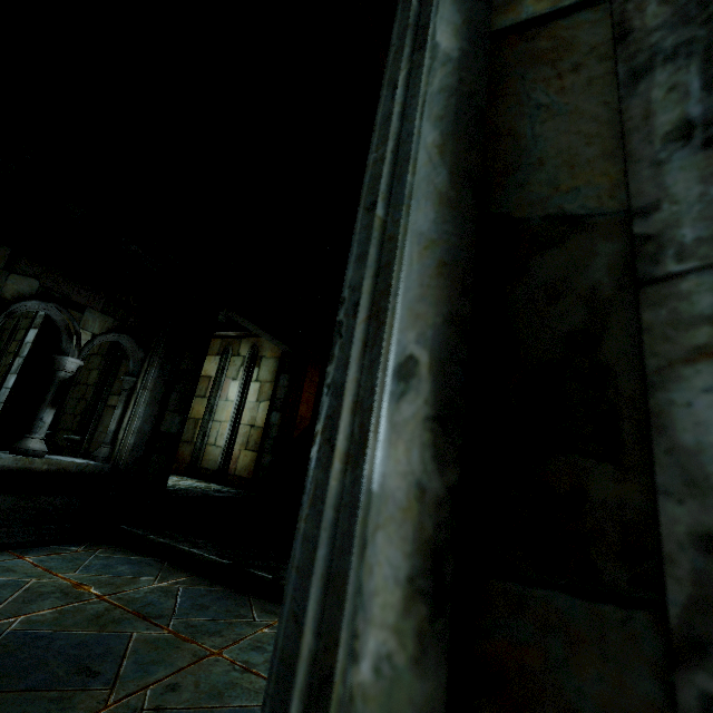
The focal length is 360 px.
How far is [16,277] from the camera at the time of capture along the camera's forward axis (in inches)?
162

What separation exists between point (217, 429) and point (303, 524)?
10136 mm

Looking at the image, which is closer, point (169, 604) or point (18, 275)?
point (169, 604)

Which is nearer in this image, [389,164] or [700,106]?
[700,106]

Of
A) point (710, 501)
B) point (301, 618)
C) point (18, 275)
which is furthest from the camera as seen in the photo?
point (18, 275)

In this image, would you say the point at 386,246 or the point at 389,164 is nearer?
the point at 386,246

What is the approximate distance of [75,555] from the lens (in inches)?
161

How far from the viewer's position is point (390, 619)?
0.23 meters

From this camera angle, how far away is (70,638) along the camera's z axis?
98.0 inches

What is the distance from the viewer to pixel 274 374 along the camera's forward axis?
954 cm

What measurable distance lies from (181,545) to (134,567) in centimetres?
58

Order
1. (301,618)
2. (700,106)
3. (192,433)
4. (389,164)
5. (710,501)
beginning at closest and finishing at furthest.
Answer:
(710,501) → (700,106) → (301,618) → (389,164) → (192,433)

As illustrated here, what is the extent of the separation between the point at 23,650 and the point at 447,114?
3629 mm

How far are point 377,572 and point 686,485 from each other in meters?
0.20

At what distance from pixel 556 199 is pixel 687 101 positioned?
0.11 m

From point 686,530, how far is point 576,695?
0.38 ft

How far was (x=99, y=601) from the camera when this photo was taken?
311cm

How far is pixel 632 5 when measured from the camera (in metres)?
0.35

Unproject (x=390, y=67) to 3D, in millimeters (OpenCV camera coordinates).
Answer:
(58, -494, 609)

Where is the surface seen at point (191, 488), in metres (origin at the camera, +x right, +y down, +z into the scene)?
(-3.31, 2.64, 7.13)

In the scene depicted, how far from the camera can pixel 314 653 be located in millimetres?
320

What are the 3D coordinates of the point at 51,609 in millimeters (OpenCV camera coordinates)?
(-2417, 2011, 2828)

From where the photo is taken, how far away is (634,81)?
323 mm
